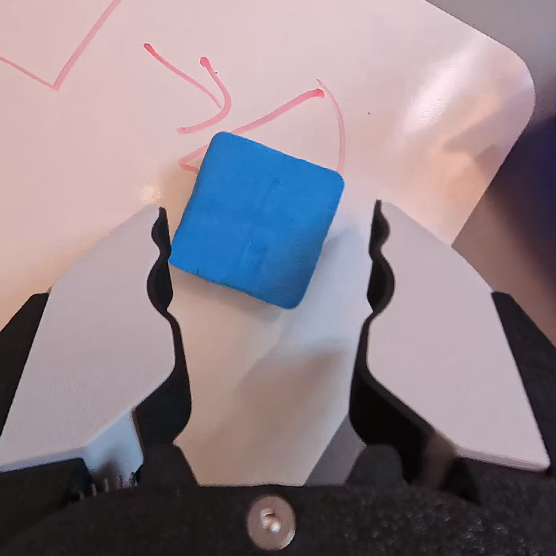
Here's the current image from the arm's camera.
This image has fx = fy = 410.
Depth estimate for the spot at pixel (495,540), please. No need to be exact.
5 centimeters
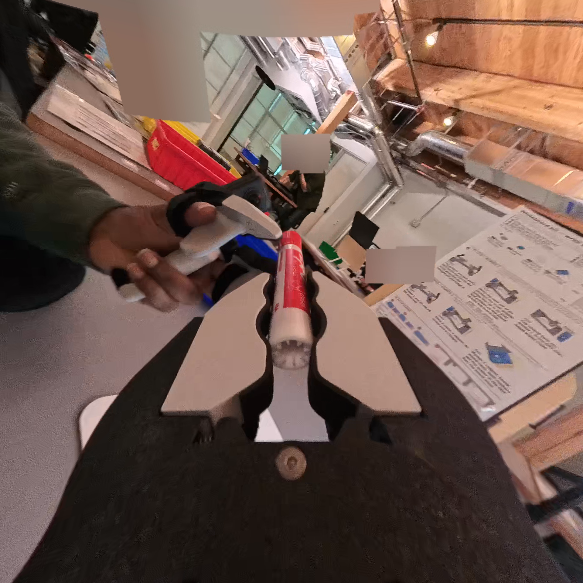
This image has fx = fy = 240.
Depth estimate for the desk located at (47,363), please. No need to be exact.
23 centimeters
